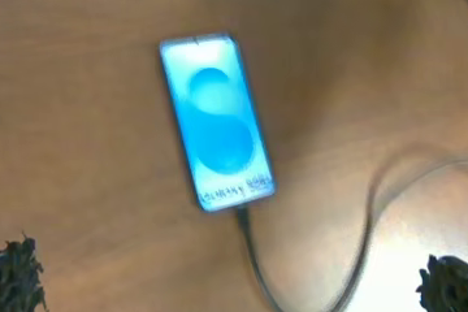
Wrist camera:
(1) Determine how far the end effector tips are from the phone at (228, 159). Tell me briefly.
Solution: From the end effector fingertips to the phone at (228, 159) it is 29.3 cm.
